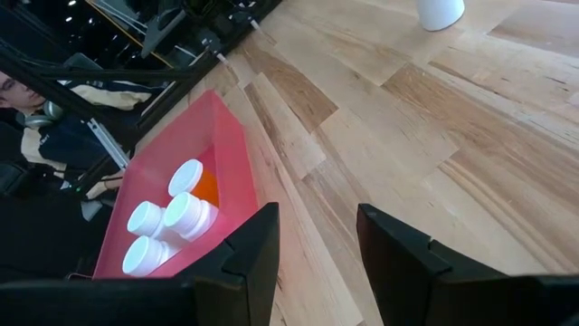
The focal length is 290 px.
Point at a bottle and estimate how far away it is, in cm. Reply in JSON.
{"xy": [190, 216], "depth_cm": 26.8}
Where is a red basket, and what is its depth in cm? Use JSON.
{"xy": [204, 137], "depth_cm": 45.6}
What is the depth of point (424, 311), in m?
0.061
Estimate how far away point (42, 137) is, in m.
1.352
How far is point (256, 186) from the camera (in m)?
0.344
